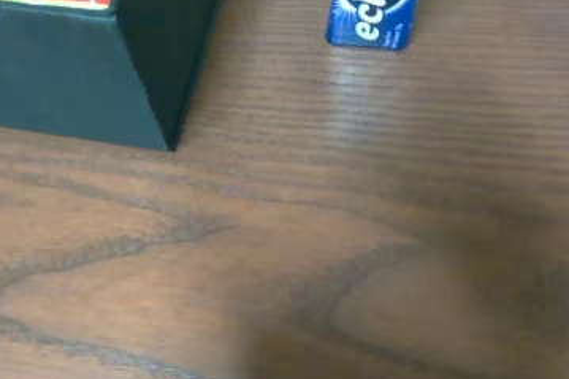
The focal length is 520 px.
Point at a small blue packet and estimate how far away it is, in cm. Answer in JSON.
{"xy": [366, 29], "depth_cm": 23.2}
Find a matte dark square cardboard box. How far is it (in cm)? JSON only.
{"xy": [73, 72], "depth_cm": 18.8}
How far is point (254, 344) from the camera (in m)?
0.198
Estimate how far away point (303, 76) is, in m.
0.239
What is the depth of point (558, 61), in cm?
23.4
